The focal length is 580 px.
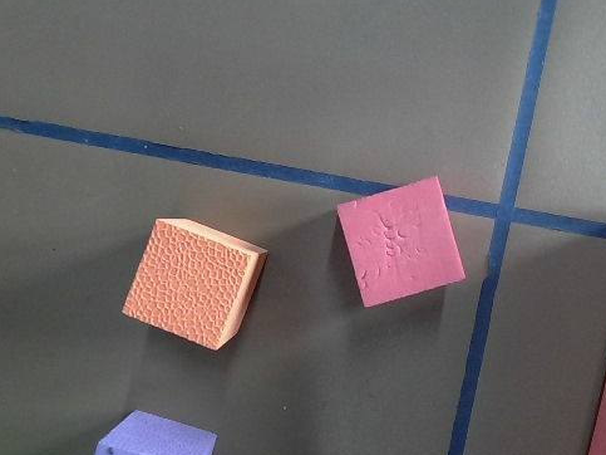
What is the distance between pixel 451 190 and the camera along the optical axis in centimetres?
38.2

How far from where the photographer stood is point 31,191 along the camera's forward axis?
408 millimetres

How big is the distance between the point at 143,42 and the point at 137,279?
6.59 inches

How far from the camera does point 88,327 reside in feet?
1.33

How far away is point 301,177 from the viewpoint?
0.39 m

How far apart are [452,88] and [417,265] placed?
0.13 meters

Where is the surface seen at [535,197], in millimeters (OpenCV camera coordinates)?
(152, -19, 377)

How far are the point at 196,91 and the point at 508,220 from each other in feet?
0.74

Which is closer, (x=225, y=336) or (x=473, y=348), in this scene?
(x=225, y=336)

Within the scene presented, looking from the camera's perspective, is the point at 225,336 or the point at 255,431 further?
the point at 255,431

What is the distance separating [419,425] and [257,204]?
0.18 metres

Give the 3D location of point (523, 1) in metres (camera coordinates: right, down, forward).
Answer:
(0.143, -0.146, 0.377)

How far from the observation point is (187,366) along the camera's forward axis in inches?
15.70

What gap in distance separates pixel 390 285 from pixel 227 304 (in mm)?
94

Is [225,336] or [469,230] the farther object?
[469,230]

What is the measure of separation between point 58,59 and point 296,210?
0.19 meters

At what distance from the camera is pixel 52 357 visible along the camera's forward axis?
1.335ft

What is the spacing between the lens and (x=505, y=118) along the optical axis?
37.9 cm

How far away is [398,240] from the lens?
328mm

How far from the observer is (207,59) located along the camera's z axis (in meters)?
0.40

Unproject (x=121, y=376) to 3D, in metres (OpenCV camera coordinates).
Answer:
(-0.126, 0.103, 0.403)
